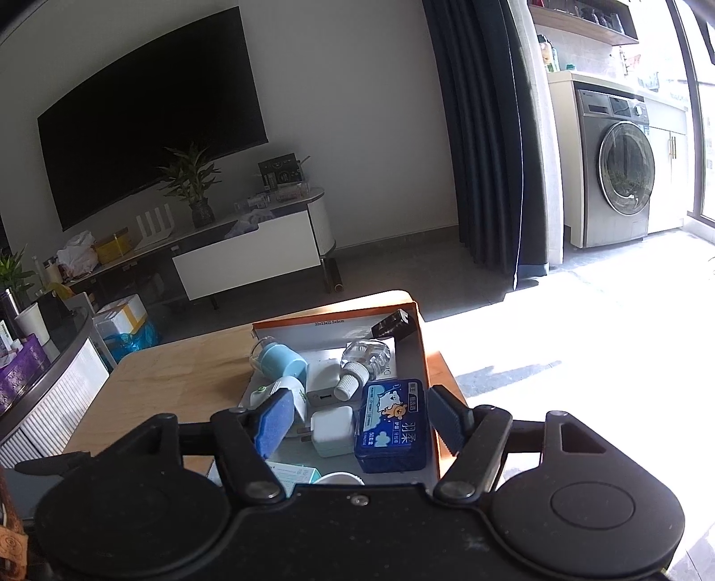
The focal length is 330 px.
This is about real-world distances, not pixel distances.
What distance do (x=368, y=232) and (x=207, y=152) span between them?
90.7 cm

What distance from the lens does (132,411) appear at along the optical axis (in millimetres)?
391

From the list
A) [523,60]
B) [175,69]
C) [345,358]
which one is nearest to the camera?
[345,358]

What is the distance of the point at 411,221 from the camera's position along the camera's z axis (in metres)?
1.663

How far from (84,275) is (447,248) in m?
1.865

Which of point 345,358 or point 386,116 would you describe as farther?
point 386,116

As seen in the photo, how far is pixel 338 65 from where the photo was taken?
1234mm

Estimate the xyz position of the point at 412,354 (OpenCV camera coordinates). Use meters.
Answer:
(0.059, 0.045, 0.366)

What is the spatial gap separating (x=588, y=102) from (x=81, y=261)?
2509 mm

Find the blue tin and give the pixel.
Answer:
(392, 431)

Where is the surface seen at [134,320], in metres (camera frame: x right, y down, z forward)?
(-0.987, 0.028, 1.227)

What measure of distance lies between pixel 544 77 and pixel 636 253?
979mm

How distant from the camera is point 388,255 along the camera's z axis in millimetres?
1681

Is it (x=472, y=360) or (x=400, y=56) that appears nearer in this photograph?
(x=472, y=360)

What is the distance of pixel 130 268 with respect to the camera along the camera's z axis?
4.196 feet

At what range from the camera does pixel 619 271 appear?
1128 millimetres

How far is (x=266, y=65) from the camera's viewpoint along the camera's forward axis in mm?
1200

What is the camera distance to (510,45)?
0.769 m
